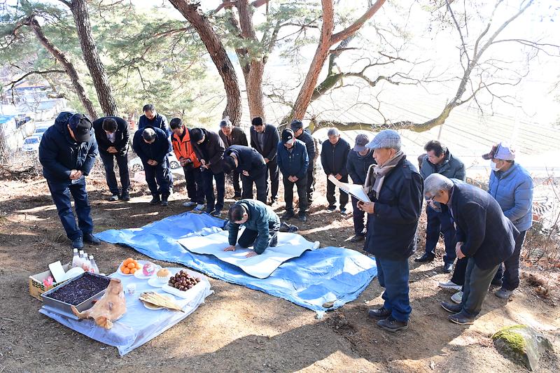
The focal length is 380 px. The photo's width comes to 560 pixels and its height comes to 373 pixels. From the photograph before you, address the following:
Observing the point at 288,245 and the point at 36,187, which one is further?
the point at 36,187

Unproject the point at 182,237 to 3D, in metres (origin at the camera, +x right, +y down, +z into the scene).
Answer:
(-1.36, 0.71, 5.25)

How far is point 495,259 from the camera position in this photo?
3.22 metres

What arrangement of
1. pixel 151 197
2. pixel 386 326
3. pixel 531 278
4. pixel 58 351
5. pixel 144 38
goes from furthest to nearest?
pixel 144 38, pixel 151 197, pixel 531 278, pixel 386 326, pixel 58 351

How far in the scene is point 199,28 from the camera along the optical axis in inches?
289

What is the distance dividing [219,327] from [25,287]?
6.67ft

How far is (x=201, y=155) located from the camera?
5988mm

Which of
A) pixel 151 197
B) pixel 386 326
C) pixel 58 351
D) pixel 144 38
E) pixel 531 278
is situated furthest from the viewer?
pixel 144 38

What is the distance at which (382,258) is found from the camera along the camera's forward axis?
3.22 meters

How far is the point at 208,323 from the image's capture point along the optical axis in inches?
129

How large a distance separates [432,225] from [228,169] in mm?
2825

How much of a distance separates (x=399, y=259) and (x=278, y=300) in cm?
134

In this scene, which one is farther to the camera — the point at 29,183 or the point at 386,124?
the point at 386,124

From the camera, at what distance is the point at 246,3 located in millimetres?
8391

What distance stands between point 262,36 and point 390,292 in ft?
22.4

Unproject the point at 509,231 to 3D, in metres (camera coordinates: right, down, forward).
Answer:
(1.98, 0.39, 3.27)

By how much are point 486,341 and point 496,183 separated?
159cm

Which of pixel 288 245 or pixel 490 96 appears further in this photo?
pixel 490 96

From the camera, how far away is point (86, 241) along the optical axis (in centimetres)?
494

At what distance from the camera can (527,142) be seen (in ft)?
57.3

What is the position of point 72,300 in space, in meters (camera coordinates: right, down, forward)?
(-1.76, 0.97, 3.20)

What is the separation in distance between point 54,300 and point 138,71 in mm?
8126

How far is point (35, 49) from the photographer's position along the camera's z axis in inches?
424
